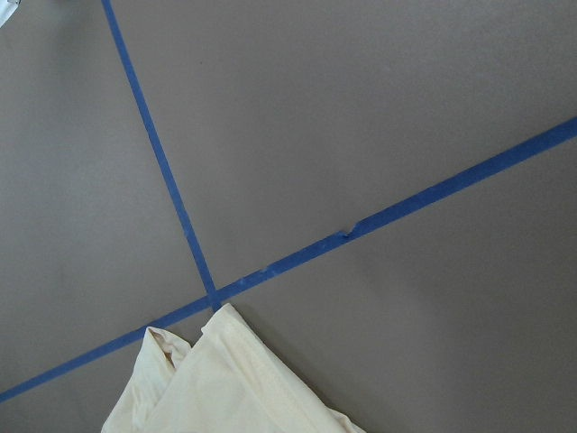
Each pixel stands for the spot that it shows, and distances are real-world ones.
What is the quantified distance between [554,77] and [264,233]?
0.212 m

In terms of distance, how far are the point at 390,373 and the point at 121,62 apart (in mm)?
362

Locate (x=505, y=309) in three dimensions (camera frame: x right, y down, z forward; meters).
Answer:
(0.128, 0.056, 0.247)

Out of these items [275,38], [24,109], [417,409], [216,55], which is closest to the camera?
[417,409]

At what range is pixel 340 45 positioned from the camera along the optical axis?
0.294m

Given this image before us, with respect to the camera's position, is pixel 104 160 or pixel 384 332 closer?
pixel 384 332

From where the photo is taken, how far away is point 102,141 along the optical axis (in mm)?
411

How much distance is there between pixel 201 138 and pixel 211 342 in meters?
0.168

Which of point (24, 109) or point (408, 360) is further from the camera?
point (24, 109)

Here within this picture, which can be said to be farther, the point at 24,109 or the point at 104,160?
the point at 24,109

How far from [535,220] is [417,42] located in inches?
5.17

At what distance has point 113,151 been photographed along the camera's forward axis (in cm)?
40.4

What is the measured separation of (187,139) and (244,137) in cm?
6.0

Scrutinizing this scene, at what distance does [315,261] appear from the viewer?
0.993 ft

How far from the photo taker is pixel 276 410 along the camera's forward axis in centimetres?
30.7

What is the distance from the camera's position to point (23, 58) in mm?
474

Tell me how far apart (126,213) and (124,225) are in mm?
11

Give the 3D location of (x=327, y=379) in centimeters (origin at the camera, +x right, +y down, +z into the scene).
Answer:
(2.7, 11.8, 30.0)

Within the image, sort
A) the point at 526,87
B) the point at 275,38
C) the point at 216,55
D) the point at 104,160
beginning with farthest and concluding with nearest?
1. the point at 104,160
2. the point at 216,55
3. the point at 275,38
4. the point at 526,87

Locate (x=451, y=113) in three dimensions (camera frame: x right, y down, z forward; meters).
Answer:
(0.101, -0.063, 0.259)

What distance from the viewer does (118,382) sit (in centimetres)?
39.6

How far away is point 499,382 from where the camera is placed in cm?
24.8

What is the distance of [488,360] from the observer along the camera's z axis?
0.251 meters
